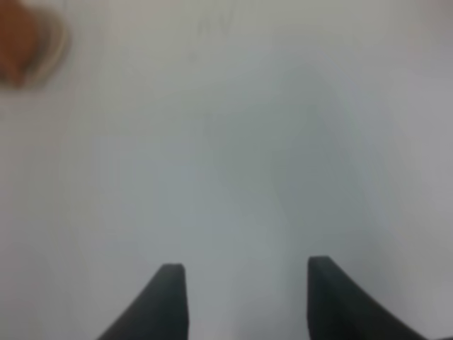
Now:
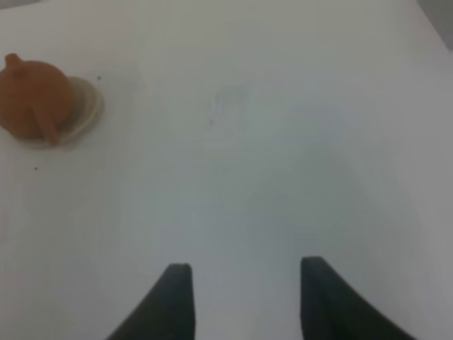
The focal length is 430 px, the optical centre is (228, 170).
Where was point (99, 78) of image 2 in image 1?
[65, 5]
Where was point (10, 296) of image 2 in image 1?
out of view
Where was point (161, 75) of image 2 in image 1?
[135, 1]
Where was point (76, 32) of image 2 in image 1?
out of view
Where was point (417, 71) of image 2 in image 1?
out of view
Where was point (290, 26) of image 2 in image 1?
out of view
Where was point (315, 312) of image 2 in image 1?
on the gripper
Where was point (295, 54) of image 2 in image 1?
out of view
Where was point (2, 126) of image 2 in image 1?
out of view
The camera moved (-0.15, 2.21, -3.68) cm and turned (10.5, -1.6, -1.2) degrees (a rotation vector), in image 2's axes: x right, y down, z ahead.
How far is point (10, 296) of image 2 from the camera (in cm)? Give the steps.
Same point in image 1: out of view, so can't triangulate
Depth ≈ 38.6 cm
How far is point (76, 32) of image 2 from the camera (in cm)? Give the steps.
Same point in image 1: out of view, so can't triangulate
Depth ≈ 62.7 cm
